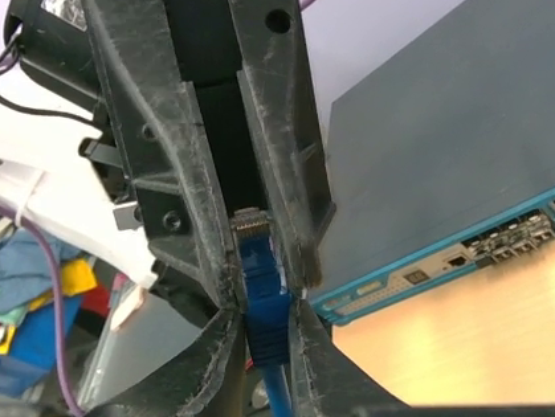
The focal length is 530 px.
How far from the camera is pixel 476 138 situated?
399 millimetres

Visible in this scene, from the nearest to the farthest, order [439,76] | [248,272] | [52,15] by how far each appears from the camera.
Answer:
[248,272] → [52,15] → [439,76]

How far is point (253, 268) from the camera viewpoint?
0.127 metres

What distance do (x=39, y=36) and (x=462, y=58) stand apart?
362 mm

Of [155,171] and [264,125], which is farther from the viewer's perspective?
[155,171]

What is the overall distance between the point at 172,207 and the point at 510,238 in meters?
0.258

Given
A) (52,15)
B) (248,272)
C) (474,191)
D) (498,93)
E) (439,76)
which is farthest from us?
(439,76)

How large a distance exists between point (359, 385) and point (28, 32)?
22.5cm

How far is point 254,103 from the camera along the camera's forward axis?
139 mm

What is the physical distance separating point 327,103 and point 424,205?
12.81 inches

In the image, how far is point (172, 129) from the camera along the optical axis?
13.6 cm

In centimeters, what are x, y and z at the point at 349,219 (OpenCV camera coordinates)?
(6.5, 1.0, 47.4)

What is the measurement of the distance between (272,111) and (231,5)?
0.133 ft

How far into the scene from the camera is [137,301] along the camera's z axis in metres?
0.913

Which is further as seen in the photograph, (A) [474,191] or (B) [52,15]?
(A) [474,191]

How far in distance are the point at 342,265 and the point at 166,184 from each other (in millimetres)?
292

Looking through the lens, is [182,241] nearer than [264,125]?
No

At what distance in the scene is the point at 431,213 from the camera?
391mm

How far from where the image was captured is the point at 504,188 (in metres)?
0.347

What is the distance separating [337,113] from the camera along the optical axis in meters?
0.614

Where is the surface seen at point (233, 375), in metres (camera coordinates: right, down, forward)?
(-0.009, 0.033, 0.100)

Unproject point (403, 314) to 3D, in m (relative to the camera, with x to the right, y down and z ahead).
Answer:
(0.101, 0.085, 0.414)

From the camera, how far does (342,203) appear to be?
499 millimetres
